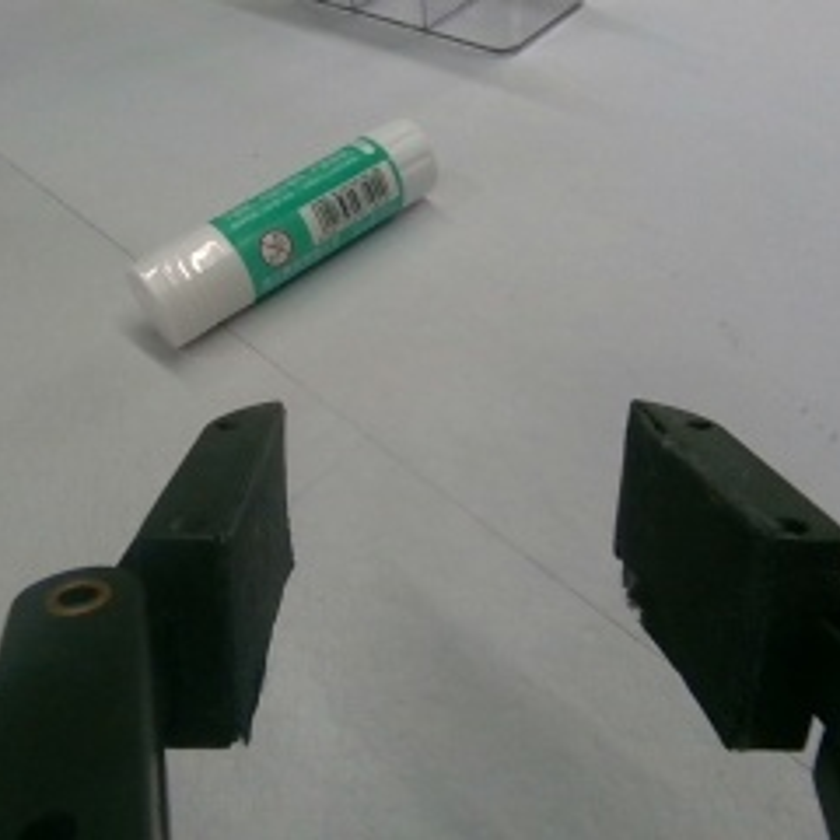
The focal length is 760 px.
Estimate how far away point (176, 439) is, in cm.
19.4
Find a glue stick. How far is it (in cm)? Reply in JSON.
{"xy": [204, 274], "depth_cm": 20.2}
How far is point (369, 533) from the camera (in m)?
0.17
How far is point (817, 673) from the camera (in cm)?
7.2
